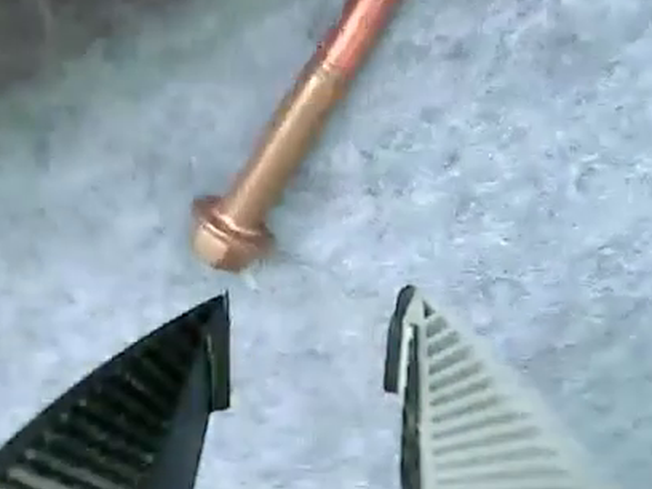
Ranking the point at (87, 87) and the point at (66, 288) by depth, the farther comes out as the point at (66, 288).
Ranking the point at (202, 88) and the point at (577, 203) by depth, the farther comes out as the point at (577, 203).
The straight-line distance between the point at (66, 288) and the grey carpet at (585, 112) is 113mm.
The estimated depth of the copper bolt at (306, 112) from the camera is 136mm.
